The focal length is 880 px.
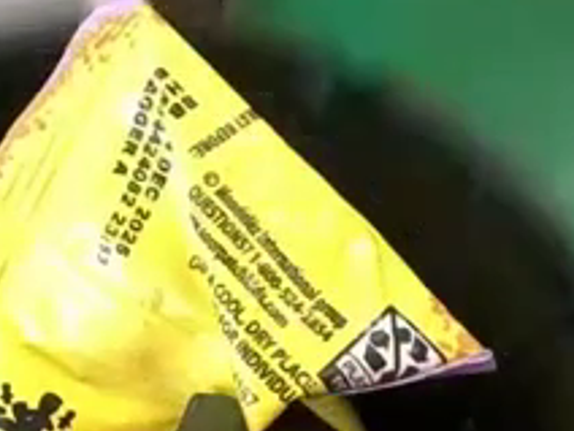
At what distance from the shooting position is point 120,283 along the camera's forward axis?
0.105 metres

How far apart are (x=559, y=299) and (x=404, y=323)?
0.196 feet

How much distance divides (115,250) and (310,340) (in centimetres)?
2.6

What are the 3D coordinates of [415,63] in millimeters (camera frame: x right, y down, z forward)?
(42, -50, 307)

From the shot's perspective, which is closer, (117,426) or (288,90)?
(117,426)

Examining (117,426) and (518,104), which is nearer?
(117,426)

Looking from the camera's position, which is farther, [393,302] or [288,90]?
[288,90]

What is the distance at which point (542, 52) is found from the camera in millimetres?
311

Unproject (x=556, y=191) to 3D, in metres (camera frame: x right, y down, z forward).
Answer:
(0.084, -0.007, 0.295)

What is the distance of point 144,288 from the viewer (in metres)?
0.104

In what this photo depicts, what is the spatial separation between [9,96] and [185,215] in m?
0.074

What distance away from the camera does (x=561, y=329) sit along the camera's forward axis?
6.15 inches

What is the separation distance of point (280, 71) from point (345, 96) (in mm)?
12

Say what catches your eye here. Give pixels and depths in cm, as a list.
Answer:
- yellow packet (123,304): 10.5 cm

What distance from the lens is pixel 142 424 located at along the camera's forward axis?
10.5 cm

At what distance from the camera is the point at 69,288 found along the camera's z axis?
10.6cm

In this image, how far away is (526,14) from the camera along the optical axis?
31.6cm

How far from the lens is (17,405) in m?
0.105
